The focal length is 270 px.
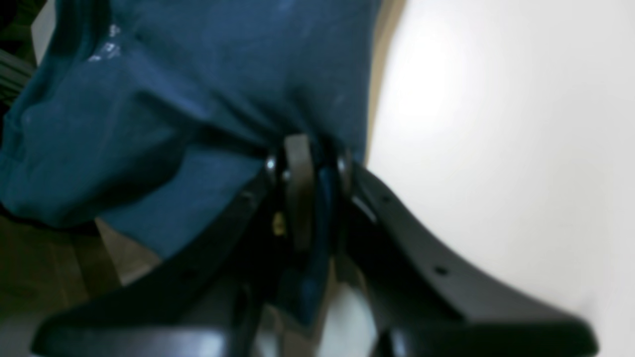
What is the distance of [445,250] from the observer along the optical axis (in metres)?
0.063

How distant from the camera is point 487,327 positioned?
0.039 m

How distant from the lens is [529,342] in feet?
0.123

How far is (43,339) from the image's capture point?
38 millimetres

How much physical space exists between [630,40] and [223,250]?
158mm

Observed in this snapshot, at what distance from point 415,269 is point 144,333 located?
4.9 cm

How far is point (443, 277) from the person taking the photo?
55 millimetres

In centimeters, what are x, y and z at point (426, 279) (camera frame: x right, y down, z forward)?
(2.2, 2.0, 5.4)

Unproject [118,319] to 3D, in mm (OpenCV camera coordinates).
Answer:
(-33, 24, 45)

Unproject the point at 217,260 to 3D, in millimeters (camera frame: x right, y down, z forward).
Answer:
(-22, 18, 60)

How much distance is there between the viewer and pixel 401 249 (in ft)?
0.207

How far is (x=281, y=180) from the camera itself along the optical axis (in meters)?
0.094

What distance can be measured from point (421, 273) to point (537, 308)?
0.020m

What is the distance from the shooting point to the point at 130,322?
0.045m

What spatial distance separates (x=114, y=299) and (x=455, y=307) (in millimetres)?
61

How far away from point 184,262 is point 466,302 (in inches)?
2.23

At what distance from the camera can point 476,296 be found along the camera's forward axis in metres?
0.050
